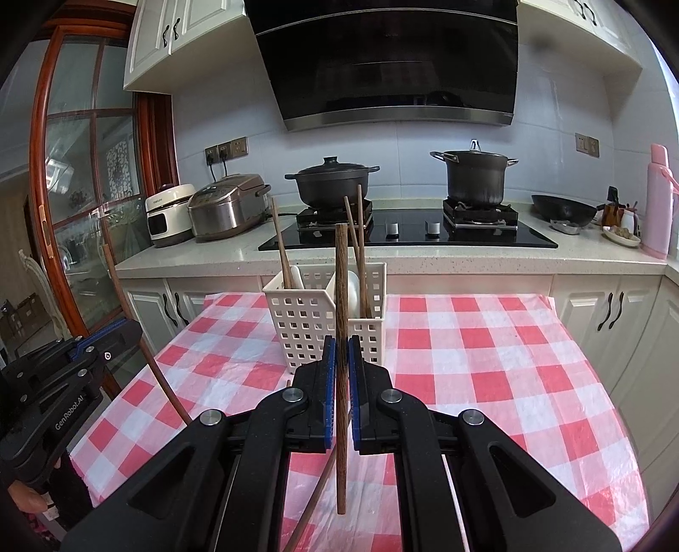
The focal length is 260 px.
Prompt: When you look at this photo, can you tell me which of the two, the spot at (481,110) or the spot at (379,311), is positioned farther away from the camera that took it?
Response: spot at (481,110)

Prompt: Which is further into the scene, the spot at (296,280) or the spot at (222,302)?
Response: spot at (222,302)

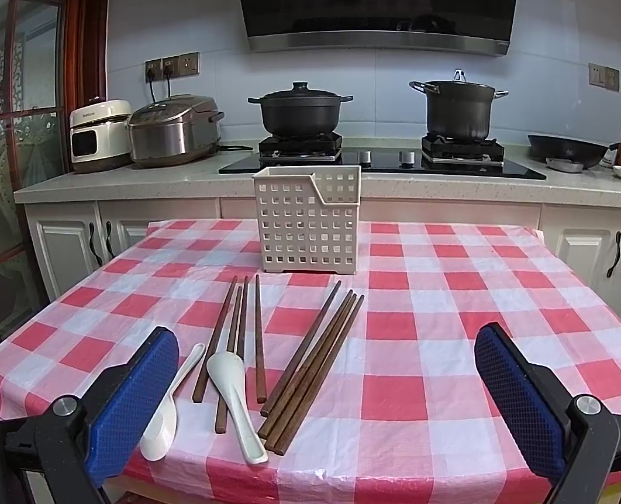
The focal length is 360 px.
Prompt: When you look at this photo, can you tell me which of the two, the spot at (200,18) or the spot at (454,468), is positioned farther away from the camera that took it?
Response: spot at (200,18)

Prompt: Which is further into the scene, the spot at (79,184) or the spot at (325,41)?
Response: spot at (325,41)

